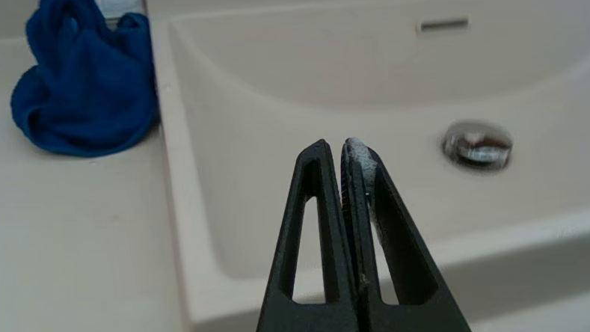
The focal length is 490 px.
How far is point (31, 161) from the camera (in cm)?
36.9
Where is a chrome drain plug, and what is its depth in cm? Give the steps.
Location: (476, 143)
Edge pixels: (444, 137), (511, 154)
Apparent size = √((511 − 444)² + (154 − 137)²) = 69 px
True size ≈ 6.5 cm
Distance = focal length × true size / apparent size = 490 × 6.5 / 69 = 46.2 cm
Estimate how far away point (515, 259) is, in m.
0.241
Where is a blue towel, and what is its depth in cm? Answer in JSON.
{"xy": [84, 94], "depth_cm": 37.1}
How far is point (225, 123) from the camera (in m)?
0.451
